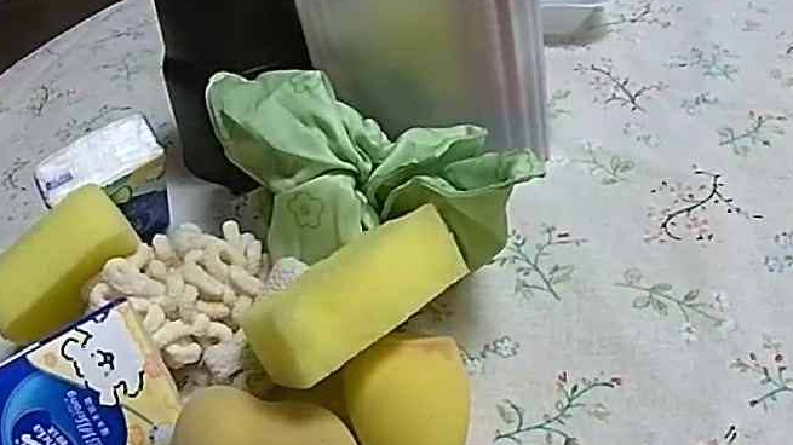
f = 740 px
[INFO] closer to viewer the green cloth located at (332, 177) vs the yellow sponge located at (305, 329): the yellow sponge
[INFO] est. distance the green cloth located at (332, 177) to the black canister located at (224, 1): 4 inches
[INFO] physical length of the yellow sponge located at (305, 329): 3 inches
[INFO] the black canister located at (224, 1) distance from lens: 12 inches
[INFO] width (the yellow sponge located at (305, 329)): 1 inch
